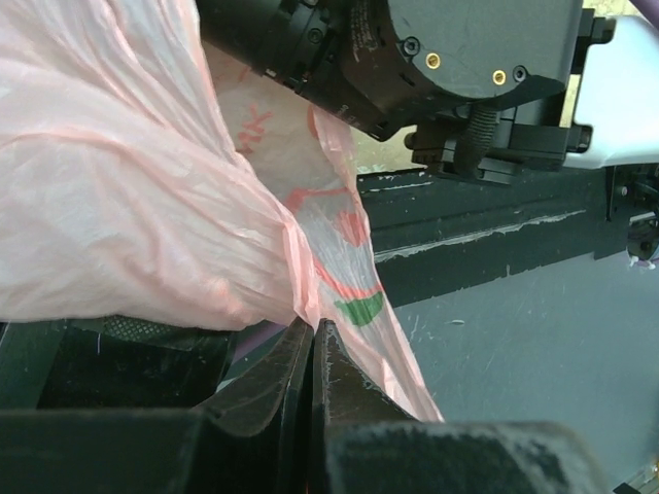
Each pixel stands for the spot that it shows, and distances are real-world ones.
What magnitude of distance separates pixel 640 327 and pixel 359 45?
24.61 inches

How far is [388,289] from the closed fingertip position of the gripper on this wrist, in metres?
0.221

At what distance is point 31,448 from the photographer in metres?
0.031

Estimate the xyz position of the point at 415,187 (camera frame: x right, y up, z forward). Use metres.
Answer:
(0.070, 0.048, 0.359)

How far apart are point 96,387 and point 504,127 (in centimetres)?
18.5

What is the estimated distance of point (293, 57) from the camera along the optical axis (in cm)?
17.8

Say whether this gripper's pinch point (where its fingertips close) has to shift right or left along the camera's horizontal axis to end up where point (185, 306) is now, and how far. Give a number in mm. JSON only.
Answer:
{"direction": "left", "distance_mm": 45}

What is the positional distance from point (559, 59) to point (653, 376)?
688 millimetres

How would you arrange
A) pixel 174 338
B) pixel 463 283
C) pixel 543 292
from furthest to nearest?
pixel 543 292, pixel 463 283, pixel 174 338

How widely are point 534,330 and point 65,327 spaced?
0.455 meters

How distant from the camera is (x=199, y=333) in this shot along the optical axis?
157 mm

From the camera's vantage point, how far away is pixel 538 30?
0.431ft

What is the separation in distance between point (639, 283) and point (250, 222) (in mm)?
592

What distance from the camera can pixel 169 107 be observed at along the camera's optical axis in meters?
0.158

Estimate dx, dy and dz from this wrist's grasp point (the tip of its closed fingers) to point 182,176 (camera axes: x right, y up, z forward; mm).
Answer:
(-46, 50, 6)

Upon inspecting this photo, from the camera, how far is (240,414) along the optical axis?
0.233ft

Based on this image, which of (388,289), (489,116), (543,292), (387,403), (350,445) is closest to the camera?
(350,445)

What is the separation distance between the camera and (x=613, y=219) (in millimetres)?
497

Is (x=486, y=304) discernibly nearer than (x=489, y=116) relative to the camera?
No

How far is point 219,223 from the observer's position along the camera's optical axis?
0.156m

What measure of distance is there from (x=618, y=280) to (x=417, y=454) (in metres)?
0.610

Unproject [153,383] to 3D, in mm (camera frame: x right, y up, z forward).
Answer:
(-58, -45, 147)

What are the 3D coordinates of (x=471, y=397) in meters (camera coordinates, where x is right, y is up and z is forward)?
(0.143, -0.152, 0.440)

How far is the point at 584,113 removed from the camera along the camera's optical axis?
181 mm

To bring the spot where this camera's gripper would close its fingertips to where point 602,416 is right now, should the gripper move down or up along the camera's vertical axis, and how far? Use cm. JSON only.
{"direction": "down", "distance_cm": 20.4}

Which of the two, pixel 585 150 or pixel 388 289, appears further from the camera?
pixel 388 289

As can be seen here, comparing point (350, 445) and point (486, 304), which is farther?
point (486, 304)
